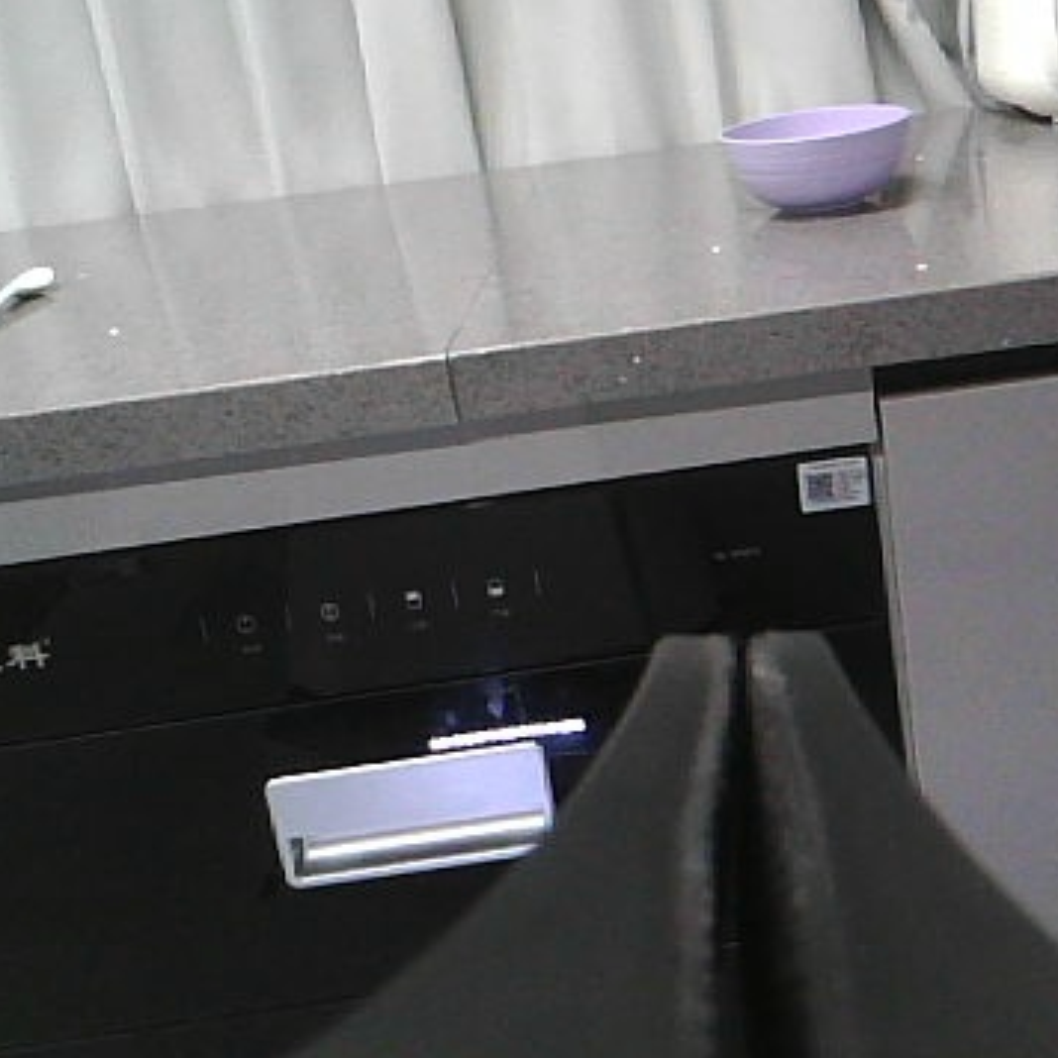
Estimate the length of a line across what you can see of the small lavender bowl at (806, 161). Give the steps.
True size ≈ 11.4 cm
Opposite edges: (734, 172), (902, 148)
Size in the image = √((902 - 734)² + (172 - 148)²) = 170 px
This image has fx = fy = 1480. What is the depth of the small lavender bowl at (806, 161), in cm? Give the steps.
Distance = focal length · true size / size in the image = 1480 · 11.4 / 170 = 99.2 cm
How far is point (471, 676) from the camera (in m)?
0.871
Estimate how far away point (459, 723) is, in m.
0.880
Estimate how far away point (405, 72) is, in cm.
137.7
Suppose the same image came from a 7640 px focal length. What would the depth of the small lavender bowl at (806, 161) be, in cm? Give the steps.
Distance = focal length · true size / size in the image = 7640 · 11.4 / 170 = 512.3 cm
